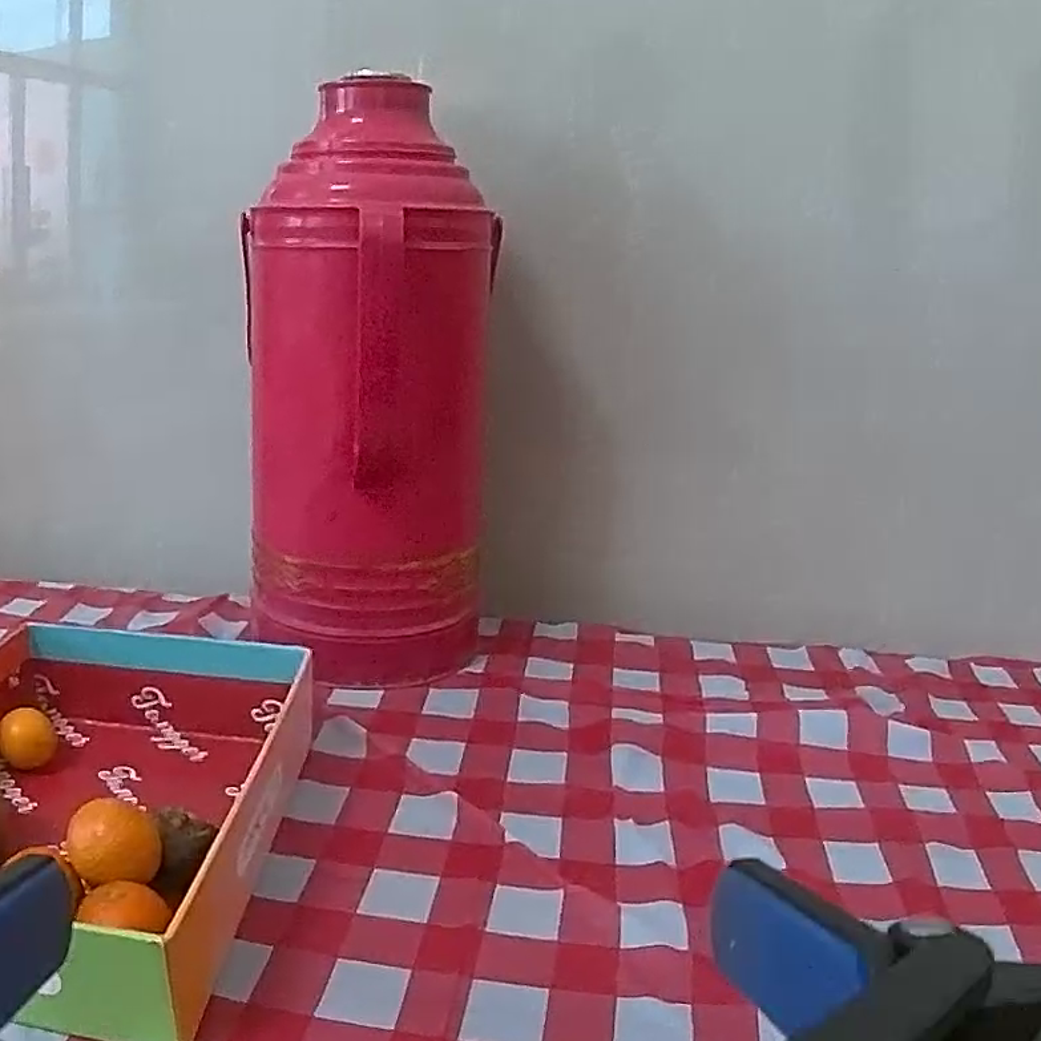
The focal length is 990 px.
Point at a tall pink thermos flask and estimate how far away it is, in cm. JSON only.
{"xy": [371, 242], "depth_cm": 47.2}
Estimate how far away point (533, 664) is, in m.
0.64
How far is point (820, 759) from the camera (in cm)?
52.3
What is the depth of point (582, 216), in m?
0.62
